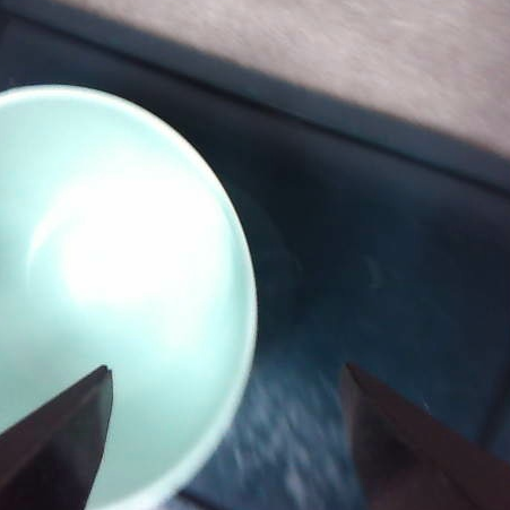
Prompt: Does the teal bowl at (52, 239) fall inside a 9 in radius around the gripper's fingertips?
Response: yes

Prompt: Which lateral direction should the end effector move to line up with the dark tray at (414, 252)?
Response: right

